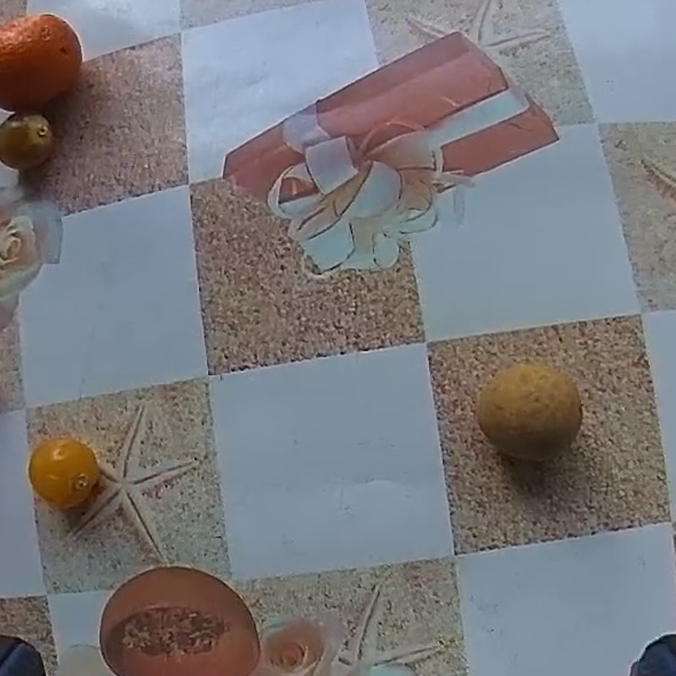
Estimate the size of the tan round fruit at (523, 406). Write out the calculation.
True size ≈ 2.8 cm
Edges: (492, 375), (568, 450)
Size in pixels = √((568 − 492)² + (450 − 375)²) = 107 px
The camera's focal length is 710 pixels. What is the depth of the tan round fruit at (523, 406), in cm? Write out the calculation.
Distance = focal length × true size / size in pixels = 710 × 2.8 / 107 = 18.6 cm
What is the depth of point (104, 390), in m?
0.215
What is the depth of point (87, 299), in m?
0.216
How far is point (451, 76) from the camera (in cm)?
20.3
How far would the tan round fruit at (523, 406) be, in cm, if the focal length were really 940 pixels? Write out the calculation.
Distance = focal length × true size / size in pixels = 940 × 2.8 / 107 = 24.6 cm
